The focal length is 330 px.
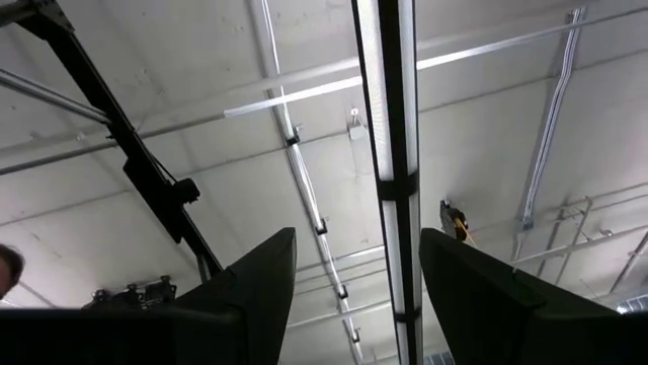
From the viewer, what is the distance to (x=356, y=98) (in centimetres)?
207.1

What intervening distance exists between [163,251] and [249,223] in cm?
75.9

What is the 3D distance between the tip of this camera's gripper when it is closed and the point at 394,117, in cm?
124.2

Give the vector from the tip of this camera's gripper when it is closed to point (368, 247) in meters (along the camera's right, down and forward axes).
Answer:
(0.379, 0.560, 2.867)

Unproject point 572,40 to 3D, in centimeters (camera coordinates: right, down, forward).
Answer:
(156.2, -90.9, 204.0)

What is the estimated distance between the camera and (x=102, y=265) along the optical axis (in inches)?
103.68

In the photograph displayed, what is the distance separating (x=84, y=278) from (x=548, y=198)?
411.8cm

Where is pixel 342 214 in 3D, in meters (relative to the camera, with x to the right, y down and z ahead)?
(0.143, 0.246, 2.674)

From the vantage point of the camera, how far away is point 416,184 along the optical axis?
155.7cm

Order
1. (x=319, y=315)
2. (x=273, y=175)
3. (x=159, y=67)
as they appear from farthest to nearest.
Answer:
(x=319, y=315) → (x=273, y=175) → (x=159, y=67)

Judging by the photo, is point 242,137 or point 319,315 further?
point 319,315

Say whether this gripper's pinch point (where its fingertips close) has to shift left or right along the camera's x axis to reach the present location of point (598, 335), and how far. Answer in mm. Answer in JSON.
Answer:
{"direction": "right", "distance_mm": 26}

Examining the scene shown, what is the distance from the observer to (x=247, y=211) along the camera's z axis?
252.4 cm

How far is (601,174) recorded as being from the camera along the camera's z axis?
2898mm

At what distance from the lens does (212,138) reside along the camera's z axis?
2.103 metres

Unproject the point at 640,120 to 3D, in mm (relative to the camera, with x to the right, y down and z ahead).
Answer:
(2517, -511, 2586)

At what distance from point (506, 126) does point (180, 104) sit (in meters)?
2.251

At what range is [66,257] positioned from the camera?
8.279 feet

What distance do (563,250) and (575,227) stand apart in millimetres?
267

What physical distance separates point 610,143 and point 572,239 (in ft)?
3.911

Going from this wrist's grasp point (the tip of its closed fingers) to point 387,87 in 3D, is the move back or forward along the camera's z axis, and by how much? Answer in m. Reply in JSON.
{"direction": "forward", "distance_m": 1.103}

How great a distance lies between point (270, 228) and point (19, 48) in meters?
1.817

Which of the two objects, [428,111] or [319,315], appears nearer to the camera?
[428,111]

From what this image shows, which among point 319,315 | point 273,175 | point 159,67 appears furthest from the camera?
point 319,315

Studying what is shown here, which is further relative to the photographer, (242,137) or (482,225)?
(482,225)

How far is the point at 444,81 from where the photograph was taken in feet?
6.930

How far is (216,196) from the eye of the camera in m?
2.393
